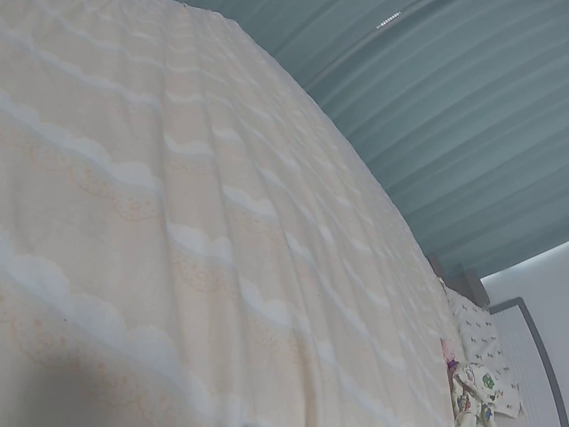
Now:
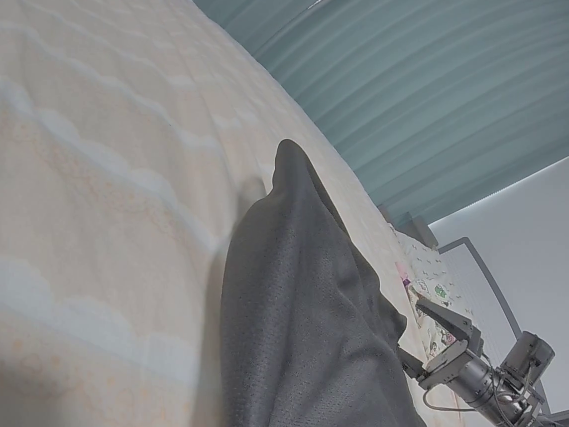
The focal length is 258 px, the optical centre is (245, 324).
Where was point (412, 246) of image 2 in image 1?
[462, 307]
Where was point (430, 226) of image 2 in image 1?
[483, 281]
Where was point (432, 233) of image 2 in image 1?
[484, 289]
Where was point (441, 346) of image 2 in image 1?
out of view
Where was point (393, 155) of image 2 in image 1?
[450, 201]
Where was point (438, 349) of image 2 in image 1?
out of view
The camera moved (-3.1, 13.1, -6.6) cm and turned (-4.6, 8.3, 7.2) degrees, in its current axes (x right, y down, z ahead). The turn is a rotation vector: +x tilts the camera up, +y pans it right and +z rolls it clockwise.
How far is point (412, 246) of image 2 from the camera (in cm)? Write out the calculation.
Match in image 1: (462, 307)
Lens distortion: too large to triangulate
Estimated depth ≈ 127.5 cm
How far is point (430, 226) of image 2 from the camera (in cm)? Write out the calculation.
Match in image 1: (483, 281)
Lens distortion: too large to triangulate
Estimated depth ≈ 162.2 cm
